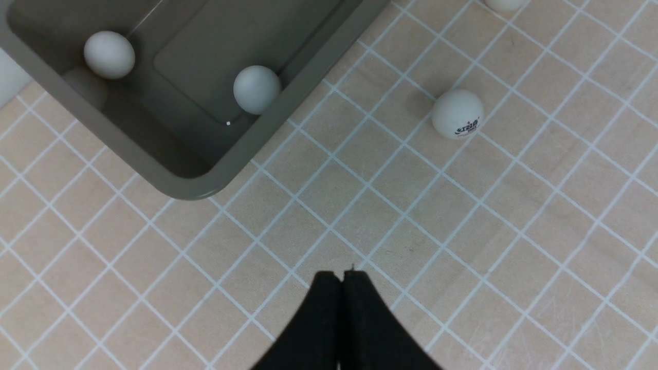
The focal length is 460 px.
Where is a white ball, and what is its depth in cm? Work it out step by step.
Pixel: (108, 48)
Endpoints: (97, 73), (122, 36)
Apparent span = √((122 - 97)² + (73 - 36)²) = 45 px
Real span ≈ 3.8 cm
Distance = focal length × real span / apparent span = 460 × 3.8 / 45 = 38.8 cm
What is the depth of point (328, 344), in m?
0.082
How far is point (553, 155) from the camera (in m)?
0.381
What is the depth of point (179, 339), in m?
0.371
